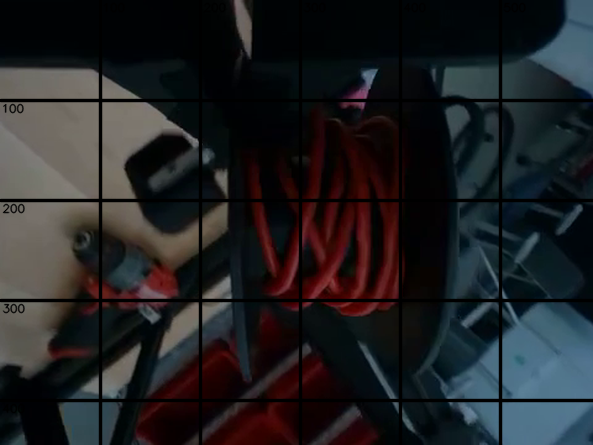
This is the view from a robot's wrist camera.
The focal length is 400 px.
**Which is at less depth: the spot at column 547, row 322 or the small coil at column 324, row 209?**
the small coil at column 324, row 209

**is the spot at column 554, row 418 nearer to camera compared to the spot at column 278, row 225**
no

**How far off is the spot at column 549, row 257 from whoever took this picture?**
about 8.8 feet

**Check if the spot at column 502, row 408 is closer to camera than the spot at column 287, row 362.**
no

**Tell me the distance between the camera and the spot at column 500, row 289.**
about 15.5 feet

